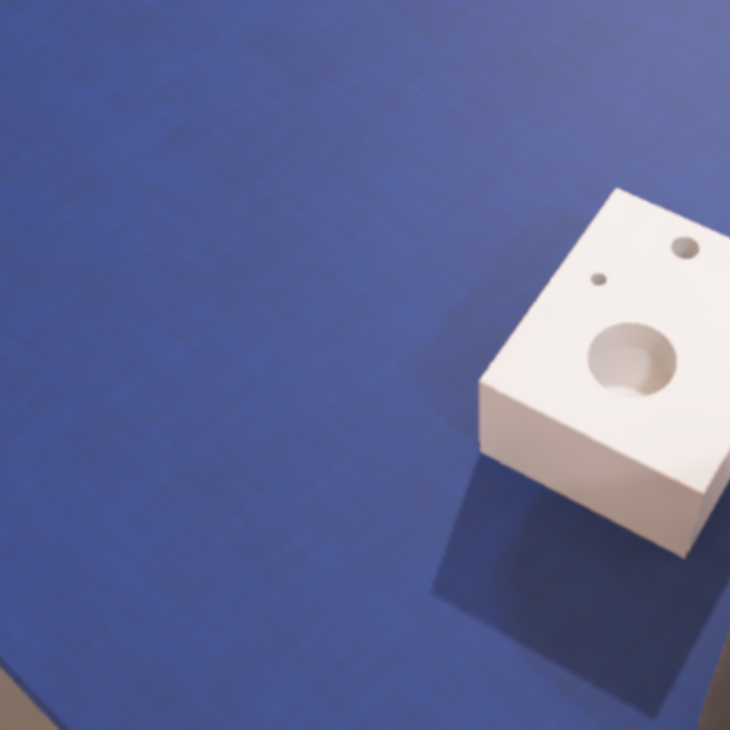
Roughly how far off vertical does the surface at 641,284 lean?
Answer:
90 degrees.
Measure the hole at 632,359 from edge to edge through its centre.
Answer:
2.8 cm.
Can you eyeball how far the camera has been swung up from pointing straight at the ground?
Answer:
33 degrees.
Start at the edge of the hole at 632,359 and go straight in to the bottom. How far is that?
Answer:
1.4 cm.
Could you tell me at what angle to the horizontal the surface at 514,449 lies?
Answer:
90 degrees.
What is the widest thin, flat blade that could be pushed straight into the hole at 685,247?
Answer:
1.0 cm.
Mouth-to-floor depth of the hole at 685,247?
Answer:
0.9 cm.
